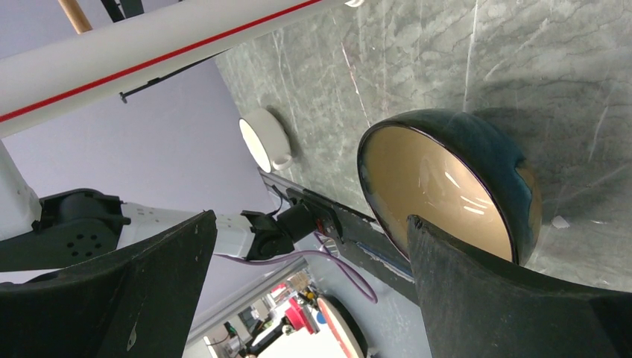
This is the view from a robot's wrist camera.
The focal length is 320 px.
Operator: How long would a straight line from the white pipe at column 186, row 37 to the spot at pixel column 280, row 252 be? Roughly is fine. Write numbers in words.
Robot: Nineteen inches.
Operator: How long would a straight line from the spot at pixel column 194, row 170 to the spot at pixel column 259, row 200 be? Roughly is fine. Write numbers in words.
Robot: Seven inches.
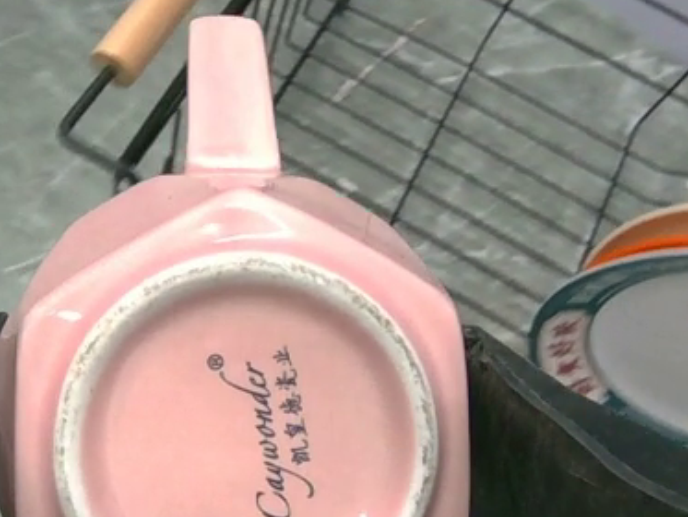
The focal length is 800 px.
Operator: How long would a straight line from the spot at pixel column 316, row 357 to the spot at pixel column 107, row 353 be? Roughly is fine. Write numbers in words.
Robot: One inch.
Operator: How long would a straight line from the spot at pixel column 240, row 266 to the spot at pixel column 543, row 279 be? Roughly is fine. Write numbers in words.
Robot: Seventeen inches.
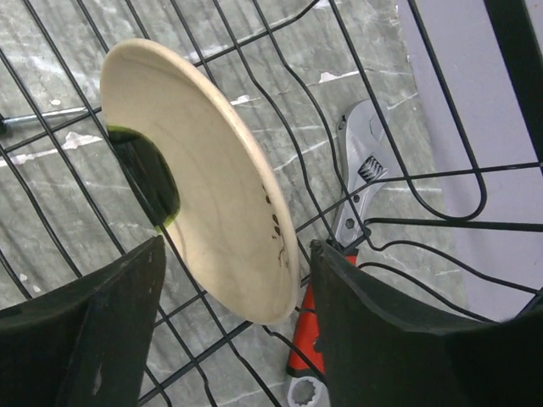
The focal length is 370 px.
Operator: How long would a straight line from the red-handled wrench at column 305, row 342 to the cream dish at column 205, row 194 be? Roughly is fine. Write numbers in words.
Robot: Six inches.
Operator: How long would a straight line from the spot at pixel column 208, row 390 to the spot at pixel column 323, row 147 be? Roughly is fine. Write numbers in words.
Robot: Eight inches.
